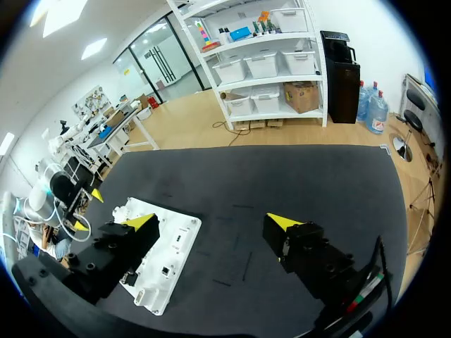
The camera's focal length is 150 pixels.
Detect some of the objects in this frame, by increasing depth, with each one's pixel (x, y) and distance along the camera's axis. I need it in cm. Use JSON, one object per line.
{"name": "white plastic panel", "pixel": [159, 272], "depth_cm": 24.0}
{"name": "white storage bin", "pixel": [299, 62], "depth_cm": 86.4}
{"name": "white storage bin", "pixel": [262, 64], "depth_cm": 102.4}
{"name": "white metal shelf", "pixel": [283, 76], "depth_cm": 102.6}
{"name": "cardboard box", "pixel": [303, 96], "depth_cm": 110.4}
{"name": "white storage bin", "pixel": [231, 70], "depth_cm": 120.0}
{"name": "white storage bin", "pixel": [266, 99], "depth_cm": 132.0}
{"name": "white metal shelf", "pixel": [285, 111], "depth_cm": 133.0}
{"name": "cardboard box", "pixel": [272, 122], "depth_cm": 143.7}
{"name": "white storage bin", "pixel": [241, 106], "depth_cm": 148.5}
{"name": "cardboard box", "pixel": [116, 118], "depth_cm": 151.1}
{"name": "cardboard box", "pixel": [256, 124], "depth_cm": 153.6}
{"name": "cardboard box", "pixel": [143, 98], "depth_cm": 315.6}

